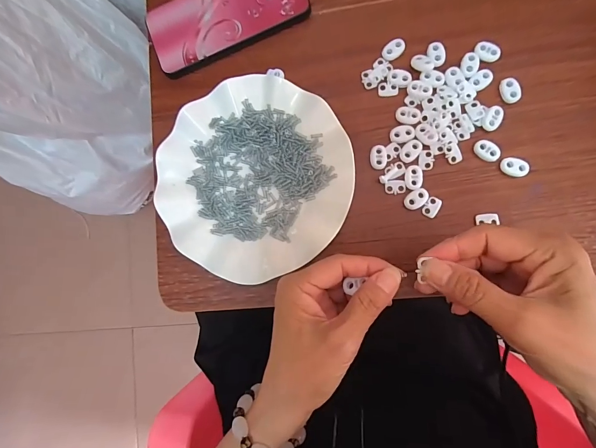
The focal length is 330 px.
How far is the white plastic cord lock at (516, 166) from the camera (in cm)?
29.0
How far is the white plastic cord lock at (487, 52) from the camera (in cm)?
30.0
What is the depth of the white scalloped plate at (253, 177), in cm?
31.2
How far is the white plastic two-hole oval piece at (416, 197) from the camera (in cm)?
30.0
